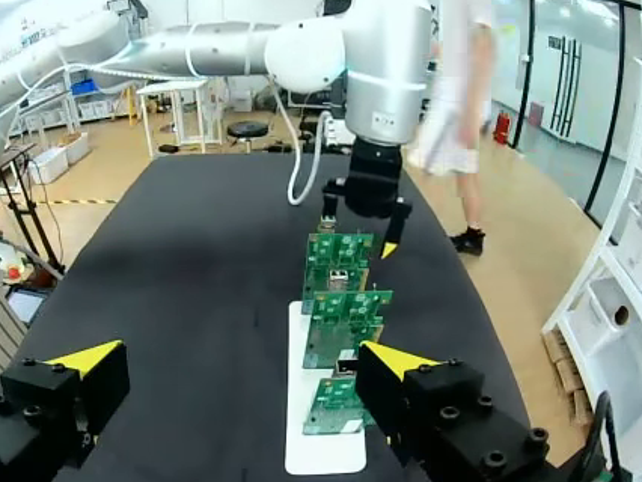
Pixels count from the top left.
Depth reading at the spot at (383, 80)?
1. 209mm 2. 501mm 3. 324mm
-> 3
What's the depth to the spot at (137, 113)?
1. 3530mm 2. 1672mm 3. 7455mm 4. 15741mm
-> 1
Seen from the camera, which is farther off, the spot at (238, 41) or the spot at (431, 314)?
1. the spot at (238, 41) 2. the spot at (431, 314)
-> 2
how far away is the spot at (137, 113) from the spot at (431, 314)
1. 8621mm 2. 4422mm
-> 2
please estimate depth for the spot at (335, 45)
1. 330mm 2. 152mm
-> 1
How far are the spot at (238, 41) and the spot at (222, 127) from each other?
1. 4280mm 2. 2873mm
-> 2
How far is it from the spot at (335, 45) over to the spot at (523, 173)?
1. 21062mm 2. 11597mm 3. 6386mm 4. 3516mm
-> 4
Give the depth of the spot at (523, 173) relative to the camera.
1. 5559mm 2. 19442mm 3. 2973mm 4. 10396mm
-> 3
